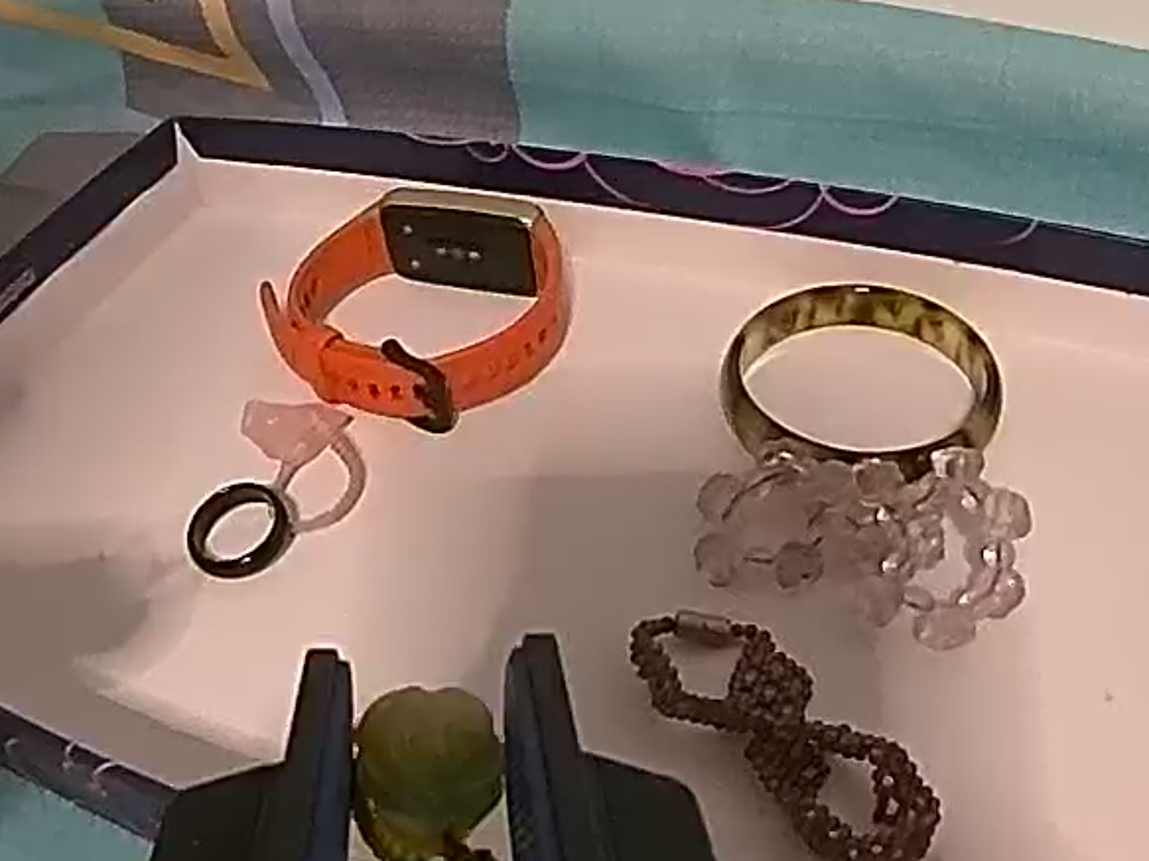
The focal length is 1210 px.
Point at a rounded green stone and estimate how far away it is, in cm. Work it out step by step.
Position in the image: (430, 761)
Endpoints: (429, 688), (429, 832)
Size in pixels = 832 − 688 = 144 px
Actual size ≈ 1.5 cm
Depth = focal length × actual size ÷ size in pixels = 1210 × 1.5 ÷ 144 = 12.6 cm
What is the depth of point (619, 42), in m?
0.342
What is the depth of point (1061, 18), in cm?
28.8
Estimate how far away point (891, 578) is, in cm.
20.9
